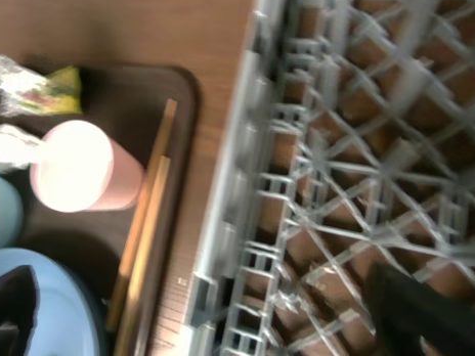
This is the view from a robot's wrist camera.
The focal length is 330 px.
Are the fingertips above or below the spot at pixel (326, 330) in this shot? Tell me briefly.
The fingertips appear above the spot at pixel (326, 330) in the shot.
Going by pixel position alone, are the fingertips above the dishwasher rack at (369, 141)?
No.
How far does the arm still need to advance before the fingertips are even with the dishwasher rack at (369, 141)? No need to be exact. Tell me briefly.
I'd say 20 centimetres.
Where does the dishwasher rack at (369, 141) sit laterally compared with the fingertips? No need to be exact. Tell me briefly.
Approximately 14 centimetres right.
